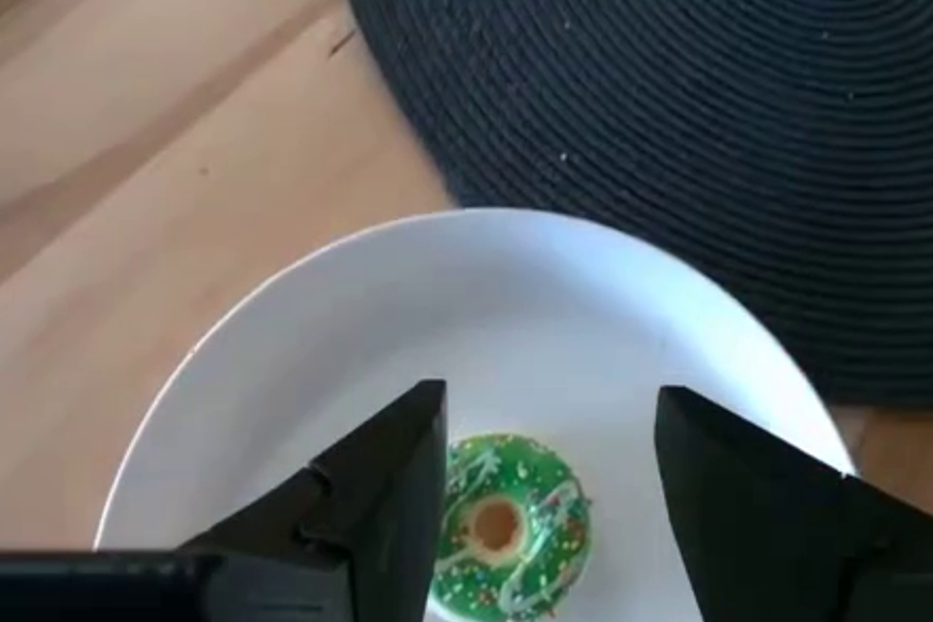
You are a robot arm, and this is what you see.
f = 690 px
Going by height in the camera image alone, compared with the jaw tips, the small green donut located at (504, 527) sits lower.
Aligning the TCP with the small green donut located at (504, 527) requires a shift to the left.
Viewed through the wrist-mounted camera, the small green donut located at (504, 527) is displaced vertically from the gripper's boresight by 58 mm down.
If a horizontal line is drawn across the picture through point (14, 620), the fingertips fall above it.
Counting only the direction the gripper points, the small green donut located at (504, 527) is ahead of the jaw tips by 48 mm.
